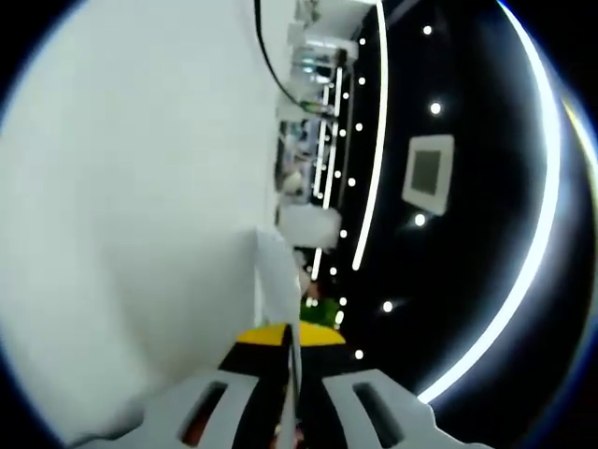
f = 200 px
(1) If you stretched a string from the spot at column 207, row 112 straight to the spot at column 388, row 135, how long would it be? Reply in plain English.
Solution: Straight-line distance, the spot at column 207, row 112 to the spot at column 388, row 135: 13.5 ft.
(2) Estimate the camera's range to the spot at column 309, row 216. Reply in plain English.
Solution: The photo places the spot at column 309, row 216 at a depth of 18.8 ft.
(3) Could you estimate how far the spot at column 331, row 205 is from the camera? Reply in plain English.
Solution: The photo places the spot at column 331, row 205 at a depth of 19.4 ft.
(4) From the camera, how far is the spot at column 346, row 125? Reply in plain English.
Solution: From the lens, the spot at column 346, row 125 is about 16.5 ft away.
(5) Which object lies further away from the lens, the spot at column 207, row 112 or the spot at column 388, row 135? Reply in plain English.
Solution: Comparing the spot at column 207, row 112 with the spot at column 388, row 135, the object at greater depth is the spot at column 388, row 135.
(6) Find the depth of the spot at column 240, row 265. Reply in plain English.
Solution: Relative to the camera, the spot at column 240, row 265 sits at a depth of 0.6 ft.
